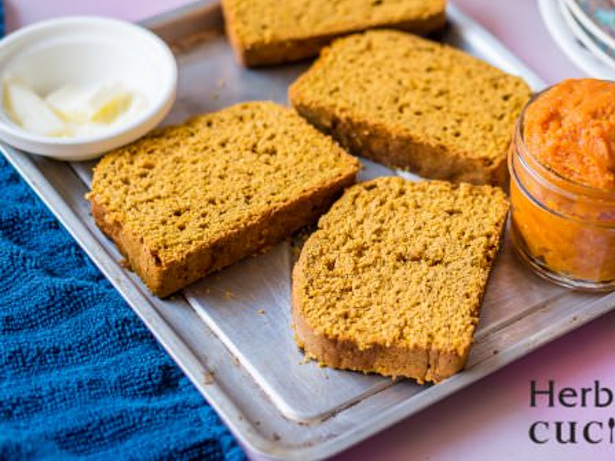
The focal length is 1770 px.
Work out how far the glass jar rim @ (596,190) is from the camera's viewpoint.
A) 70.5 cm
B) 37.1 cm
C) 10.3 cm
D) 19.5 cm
A
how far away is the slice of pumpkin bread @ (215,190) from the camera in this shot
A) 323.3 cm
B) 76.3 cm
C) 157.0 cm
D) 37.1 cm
B
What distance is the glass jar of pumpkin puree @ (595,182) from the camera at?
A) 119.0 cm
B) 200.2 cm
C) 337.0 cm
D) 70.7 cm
D
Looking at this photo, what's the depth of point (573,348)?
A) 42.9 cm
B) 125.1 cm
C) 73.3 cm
C
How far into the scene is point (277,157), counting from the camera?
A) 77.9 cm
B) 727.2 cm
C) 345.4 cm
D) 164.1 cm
A
